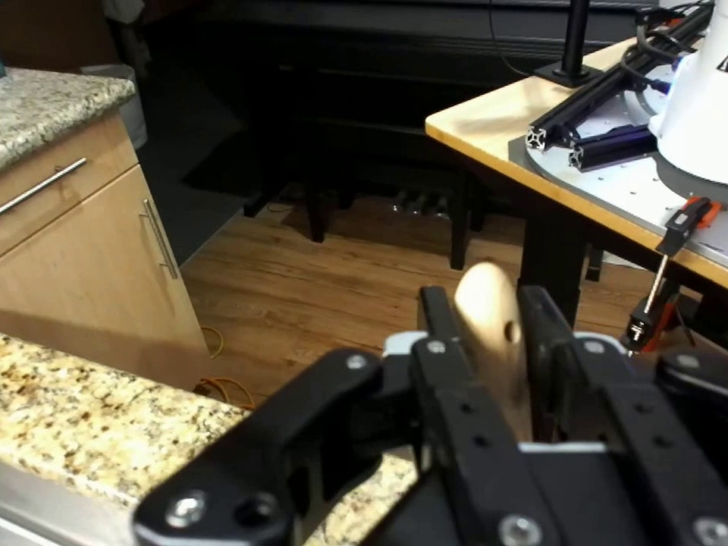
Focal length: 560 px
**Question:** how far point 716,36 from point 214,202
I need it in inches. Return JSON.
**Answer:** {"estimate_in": 77.0}

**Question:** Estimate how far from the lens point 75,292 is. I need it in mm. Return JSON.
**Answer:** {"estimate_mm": 1033}

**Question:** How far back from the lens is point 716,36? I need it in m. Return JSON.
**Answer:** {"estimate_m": 0.492}

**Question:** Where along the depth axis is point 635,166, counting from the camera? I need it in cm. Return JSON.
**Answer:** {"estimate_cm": 60.3}

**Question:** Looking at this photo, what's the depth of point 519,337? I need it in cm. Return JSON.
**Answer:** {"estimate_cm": 15.1}

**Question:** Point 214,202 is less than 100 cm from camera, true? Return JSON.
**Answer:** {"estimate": false}

